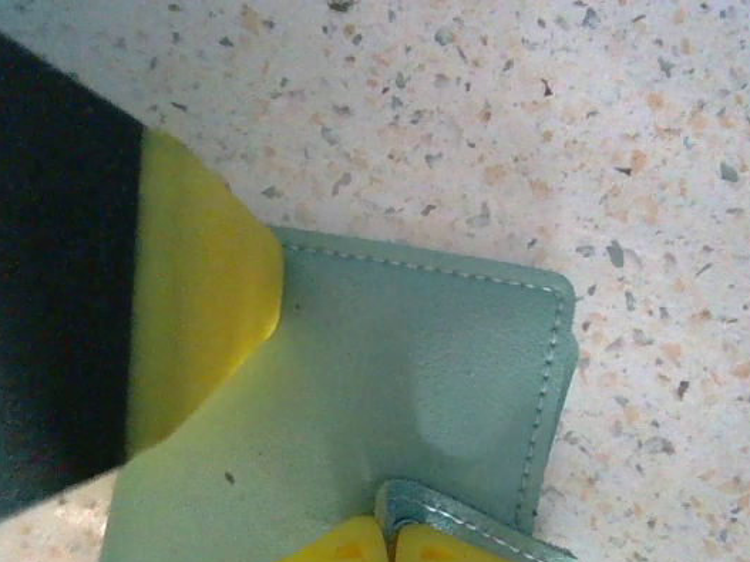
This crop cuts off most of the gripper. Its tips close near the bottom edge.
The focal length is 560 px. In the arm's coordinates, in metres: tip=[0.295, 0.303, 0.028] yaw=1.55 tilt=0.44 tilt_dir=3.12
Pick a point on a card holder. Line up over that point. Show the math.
Card holder: at (427, 370)
Spot straight below the gripper: (393, 520)
Offset right in the picture: about 0.006 m
Offset up in the picture: about 0.030 m
Picture right, in the arm's axes = (cos(yaw), sin(yaw)) = (cos(1.55), sin(1.55)) = (0.021, 1.000)
Picture up, in the arm's axes = (-sin(yaw), cos(yaw)) = (-1.000, 0.021)
Move = offset right * picture right + offset up * picture up = 0.006 * (0.021, 1.000) + 0.030 * (-1.000, 0.021) = (-0.030, 0.007) m
Goal = tip + move = (0.295, 0.303) + (-0.030, 0.007) = (0.265, 0.310) m
Distance to move = sqrt((-0.030)^2 + 0.007^2) = 0.031 m
Lined up to begin with (within 0.02 m)? 0.031 >= 0.02, so no
